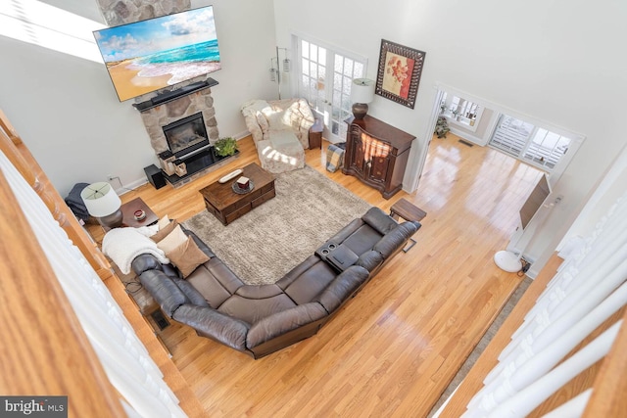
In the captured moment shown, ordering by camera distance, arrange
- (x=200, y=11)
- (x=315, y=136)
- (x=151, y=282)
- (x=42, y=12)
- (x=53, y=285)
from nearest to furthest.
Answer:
1. (x=53, y=285)
2. (x=151, y=282)
3. (x=42, y=12)
4. (x=200, y=11)
5. (x=315, y=136)

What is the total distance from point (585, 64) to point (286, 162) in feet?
14.6

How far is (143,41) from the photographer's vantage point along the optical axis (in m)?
5.10

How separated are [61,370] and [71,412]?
0.04m

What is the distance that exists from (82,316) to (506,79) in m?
4.76

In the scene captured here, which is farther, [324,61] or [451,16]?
[324,61]

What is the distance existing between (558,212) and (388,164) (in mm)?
2401

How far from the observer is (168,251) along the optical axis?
414 cm

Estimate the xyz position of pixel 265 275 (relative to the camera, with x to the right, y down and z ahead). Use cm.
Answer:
(-67, 93, 487)

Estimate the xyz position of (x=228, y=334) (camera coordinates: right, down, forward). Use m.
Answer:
(-0.79, 1.17, 3.26)

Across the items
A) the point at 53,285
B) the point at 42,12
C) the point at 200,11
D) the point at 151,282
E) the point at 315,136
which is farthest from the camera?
the point at 315,136

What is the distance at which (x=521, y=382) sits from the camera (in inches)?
30.3

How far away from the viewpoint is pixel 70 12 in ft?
14.5

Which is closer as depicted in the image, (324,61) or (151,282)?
(151,282)

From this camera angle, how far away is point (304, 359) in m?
4.04

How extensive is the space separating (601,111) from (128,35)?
231 inches

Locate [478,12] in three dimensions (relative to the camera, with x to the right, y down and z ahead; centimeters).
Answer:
(191, -228, 405)

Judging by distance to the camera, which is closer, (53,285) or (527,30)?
(53,285)

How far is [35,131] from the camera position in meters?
4.80

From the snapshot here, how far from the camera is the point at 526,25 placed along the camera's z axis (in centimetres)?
377

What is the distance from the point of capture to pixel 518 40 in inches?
153

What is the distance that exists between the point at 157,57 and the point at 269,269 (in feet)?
12.0

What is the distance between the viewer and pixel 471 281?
4816 mm
